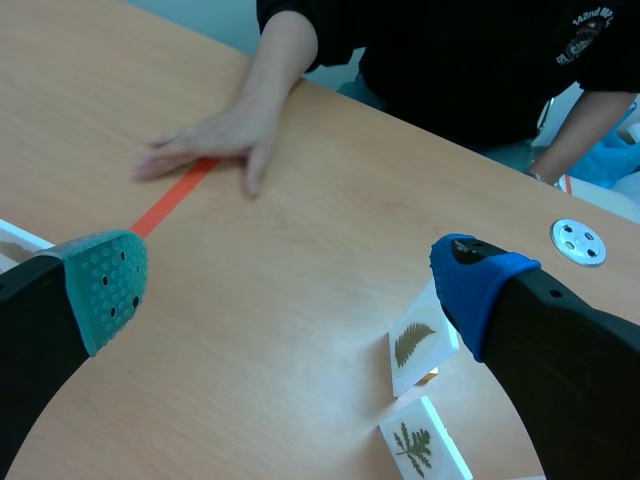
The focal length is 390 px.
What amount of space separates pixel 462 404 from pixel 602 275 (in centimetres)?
28.7

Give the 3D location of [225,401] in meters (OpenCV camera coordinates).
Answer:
(-0.084, 0.136, 0.324)

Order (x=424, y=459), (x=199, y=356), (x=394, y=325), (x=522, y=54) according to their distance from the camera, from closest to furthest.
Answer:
(x=424, y=459), (x=199, y=356), (x=394, y=325), (x=522, y=54)

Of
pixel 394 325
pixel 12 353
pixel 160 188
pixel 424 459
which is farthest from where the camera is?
pixel 160 188

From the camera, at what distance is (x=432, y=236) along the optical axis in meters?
0.479

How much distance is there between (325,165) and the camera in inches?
20.31

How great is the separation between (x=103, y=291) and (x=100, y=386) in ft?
0.873

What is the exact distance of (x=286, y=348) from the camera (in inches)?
14.22

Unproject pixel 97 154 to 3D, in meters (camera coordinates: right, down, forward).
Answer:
(-0.267, -0.098, 0.451)

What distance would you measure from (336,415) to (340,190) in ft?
0.871

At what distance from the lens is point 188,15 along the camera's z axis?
1.025 meters

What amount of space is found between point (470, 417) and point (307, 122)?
0.419 metres

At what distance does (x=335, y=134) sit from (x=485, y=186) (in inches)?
8.90

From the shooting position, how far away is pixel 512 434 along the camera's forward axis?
0.354m

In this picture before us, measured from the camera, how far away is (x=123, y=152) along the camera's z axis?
46.1cm

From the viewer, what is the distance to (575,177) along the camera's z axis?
64.64 inches

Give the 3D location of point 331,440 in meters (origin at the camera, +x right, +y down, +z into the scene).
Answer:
(0.004, 0.168, 0.322)

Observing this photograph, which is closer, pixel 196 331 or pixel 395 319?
pixel 196 331

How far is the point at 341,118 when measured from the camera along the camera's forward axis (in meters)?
0.582

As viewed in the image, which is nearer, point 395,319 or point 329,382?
point 329,382

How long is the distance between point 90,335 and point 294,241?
0.337 m

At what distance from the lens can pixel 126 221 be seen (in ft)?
1.332

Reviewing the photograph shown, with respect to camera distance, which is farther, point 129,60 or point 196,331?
point 129,60
